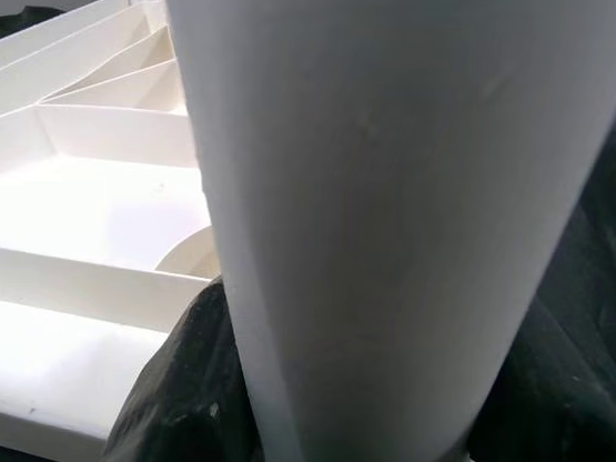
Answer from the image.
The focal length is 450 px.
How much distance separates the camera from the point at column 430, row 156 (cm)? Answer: ~4.7cm
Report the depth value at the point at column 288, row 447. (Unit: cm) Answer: ~6.3cm
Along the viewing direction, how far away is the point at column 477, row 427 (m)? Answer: ~0.064m
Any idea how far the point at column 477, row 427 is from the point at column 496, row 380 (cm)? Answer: ~0.9cm
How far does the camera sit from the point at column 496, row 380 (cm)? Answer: ~6.0cm
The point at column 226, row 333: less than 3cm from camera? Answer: No
